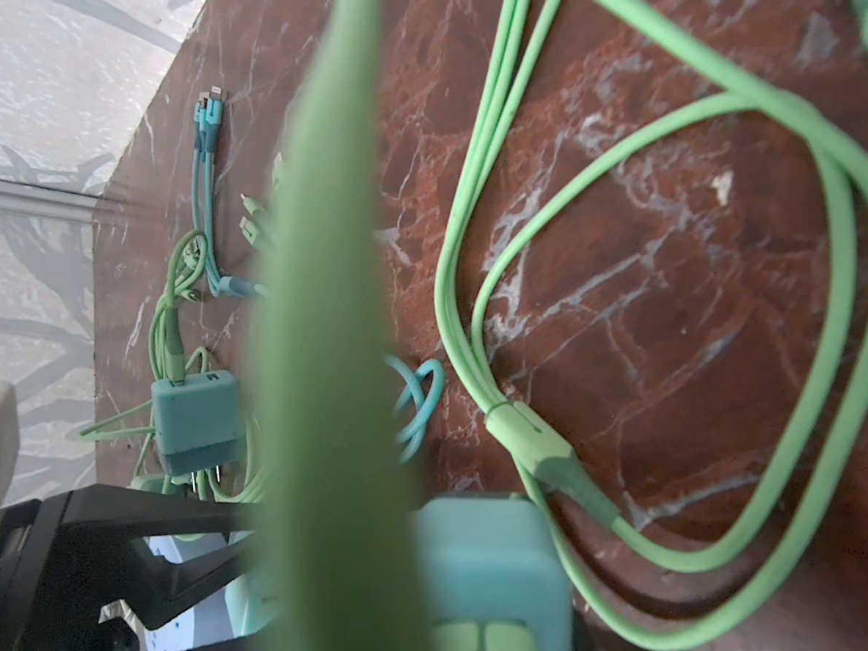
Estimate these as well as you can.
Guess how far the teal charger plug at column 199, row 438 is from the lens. I'd estimate 26.9 centimetres.
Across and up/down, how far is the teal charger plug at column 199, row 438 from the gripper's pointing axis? Aligning the claw with the teal charger plug at column 199, row 438 in gripper coordinates takes 14.5 centimetres left and 7.7 centimetres down.
